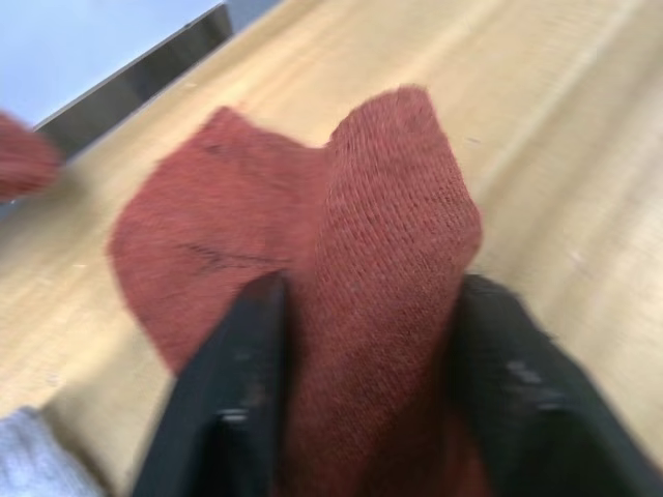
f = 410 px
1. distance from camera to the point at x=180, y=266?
Looks like 4.1 in.
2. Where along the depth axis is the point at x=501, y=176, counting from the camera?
About 4.8 in.
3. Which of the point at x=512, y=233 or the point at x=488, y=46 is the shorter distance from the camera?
Pretty sure it's the point at x=512, y=233.
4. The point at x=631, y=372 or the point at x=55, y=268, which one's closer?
It looks like the point at x=631, y=372 is nearer.
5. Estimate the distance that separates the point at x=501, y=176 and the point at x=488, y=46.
The distance is about 2.4 in.
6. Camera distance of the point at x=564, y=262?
The point at x=564, y=262 sits about 4.3 in away.
